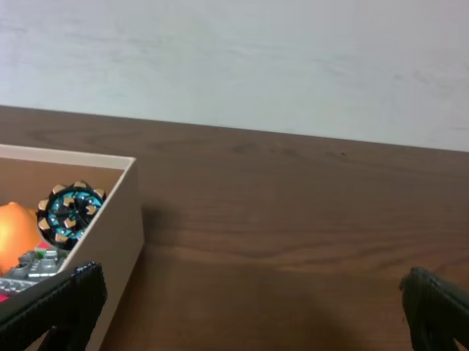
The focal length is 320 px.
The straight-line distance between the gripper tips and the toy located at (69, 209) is 181 millimetres.
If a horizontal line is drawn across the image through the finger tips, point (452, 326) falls below it.
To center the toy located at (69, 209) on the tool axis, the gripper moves 128 millimetres to the left and 44 millimetres down.
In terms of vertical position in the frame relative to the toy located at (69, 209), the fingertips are further down.
